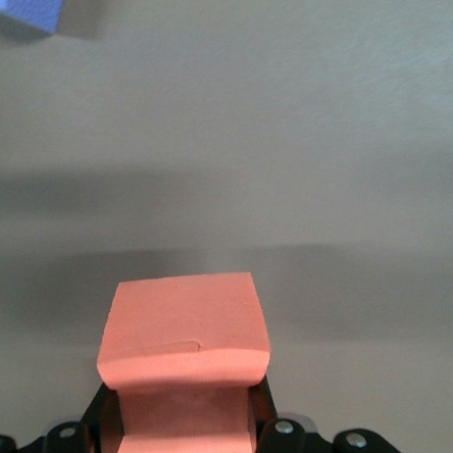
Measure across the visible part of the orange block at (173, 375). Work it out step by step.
Actual size ≈ 5.7 cm
Endpoints: (103, 380), (266, 370)
Apparent size = √((266 − 103)² + (380 − 370)²) = 163 px
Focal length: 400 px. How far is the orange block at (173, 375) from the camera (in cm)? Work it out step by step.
Depth = focal length × actual size ÷ apparent size = 400 × 5.7 ÷ 163 = 14.0 cm
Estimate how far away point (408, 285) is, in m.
0.28
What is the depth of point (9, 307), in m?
0.32
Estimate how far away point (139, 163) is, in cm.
27.4
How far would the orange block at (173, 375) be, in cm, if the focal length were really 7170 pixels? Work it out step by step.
Depth = focal length × actual size ÷ apparent size = 7170 × 5.7 ÷ 163 = 250.7 cm
